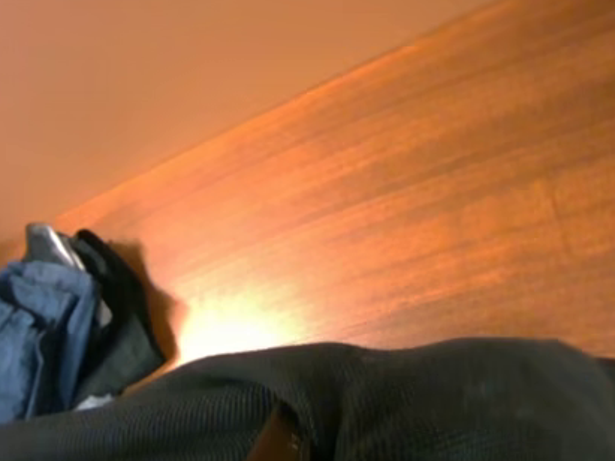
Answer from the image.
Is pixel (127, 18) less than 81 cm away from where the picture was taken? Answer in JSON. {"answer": true}
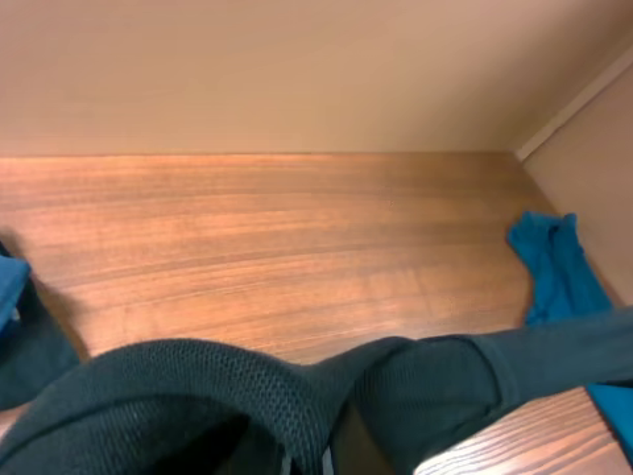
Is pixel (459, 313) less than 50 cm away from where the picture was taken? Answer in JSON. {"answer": false}
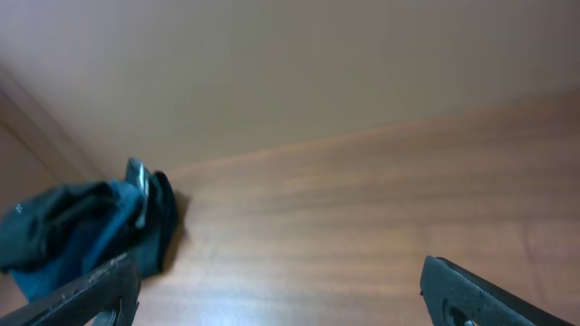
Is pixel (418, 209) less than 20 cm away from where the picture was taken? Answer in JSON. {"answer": false}
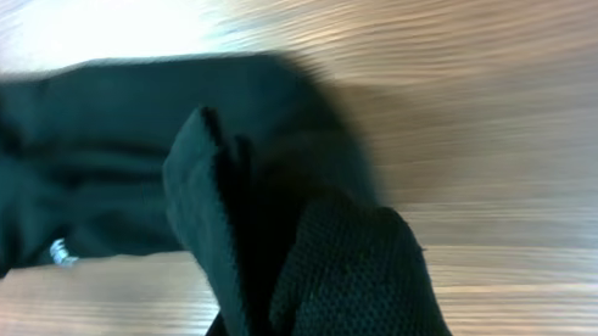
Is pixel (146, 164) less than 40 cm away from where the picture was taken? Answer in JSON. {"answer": true}
